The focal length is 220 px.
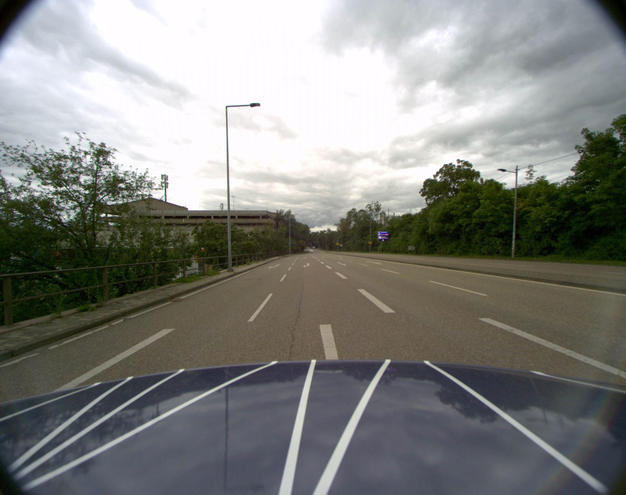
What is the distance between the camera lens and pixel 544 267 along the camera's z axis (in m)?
13.7

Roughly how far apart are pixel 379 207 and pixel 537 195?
4738cm

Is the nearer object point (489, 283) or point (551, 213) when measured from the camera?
point (489, 283)

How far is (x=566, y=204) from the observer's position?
53.5ft

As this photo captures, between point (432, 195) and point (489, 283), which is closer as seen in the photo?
point (489, 283)

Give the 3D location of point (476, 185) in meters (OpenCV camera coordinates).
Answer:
(17.38, -6.88, 23.53)

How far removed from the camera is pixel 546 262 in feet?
52.6

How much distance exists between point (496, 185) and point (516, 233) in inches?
191

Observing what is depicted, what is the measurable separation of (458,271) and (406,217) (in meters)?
35.9

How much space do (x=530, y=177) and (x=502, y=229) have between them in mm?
5025

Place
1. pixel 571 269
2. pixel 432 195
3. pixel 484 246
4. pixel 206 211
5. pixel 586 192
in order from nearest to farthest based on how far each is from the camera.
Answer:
pixel 571 269 < pixel 586 192 < pixel 484 246 < pixel 432 195 < pixel 206 211

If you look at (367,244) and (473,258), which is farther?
(367,244)

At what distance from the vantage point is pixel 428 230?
106ft

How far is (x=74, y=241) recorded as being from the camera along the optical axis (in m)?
6.85

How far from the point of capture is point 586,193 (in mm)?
15117

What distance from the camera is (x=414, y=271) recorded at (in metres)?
14.3

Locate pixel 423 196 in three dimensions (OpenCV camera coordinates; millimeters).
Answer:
(17862, -8626, 35847)

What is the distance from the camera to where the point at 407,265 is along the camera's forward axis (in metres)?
18.7

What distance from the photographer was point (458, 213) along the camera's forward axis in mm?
24448

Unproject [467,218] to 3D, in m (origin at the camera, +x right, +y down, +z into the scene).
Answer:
(17.03, -3.55, 24.48)

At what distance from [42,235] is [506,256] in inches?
1161

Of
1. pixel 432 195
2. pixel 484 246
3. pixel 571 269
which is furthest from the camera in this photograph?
pixel 432 195

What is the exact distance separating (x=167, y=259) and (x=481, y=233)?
90.8 feet
